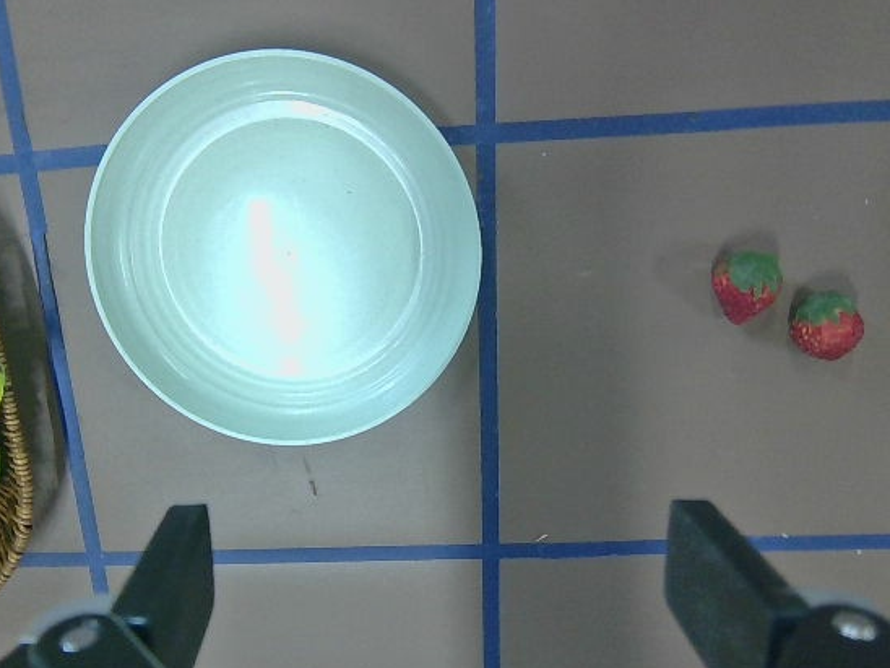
The real width of the plate at <285, 244> is roughly 19.4 cm.
The segment joining the strawberry at <827, 325> and the plate at <285, 244> has a length of 27.0 cm.
